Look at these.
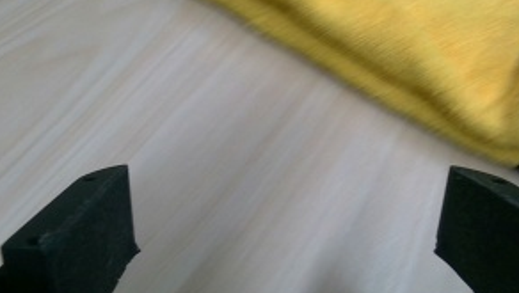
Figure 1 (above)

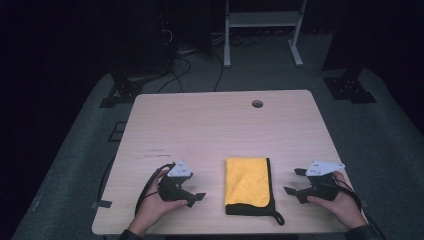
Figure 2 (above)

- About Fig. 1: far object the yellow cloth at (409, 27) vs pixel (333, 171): the yellow cloth at (409, 27)
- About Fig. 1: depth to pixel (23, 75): 15.5 cm
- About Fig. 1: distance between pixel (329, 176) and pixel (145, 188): 7.0 cm
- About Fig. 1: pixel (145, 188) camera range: 13.8 cm
